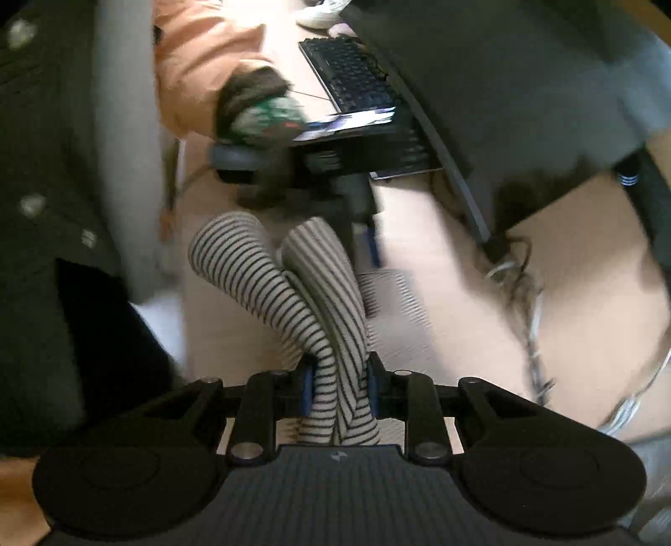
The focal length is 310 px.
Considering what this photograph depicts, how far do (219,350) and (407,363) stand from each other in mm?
215

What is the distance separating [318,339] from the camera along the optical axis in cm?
12.6

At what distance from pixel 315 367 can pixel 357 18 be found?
80.8 cm

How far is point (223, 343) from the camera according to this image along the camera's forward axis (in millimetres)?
276

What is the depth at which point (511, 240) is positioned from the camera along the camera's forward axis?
1.740 feet

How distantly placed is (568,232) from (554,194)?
19.8 cm

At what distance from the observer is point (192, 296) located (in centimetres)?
27.6

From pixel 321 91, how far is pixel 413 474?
0.615 metres

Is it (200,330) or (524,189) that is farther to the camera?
(524,189)

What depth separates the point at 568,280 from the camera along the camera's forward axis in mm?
447

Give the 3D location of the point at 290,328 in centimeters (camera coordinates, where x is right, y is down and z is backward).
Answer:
(-2.1, 1.7, -12.7)

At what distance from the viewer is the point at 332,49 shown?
54.4 cm

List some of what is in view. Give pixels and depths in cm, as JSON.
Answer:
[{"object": "keyboard", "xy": [347, 71], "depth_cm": 52.2}]

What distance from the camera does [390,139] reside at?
198mm

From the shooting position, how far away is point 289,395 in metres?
0.095

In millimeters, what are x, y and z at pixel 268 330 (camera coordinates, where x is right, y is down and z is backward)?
(-73, 43, -301)

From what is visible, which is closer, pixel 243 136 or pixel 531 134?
pixel 243 136

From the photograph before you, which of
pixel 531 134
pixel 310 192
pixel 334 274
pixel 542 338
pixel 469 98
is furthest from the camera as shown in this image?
pixel 542 338
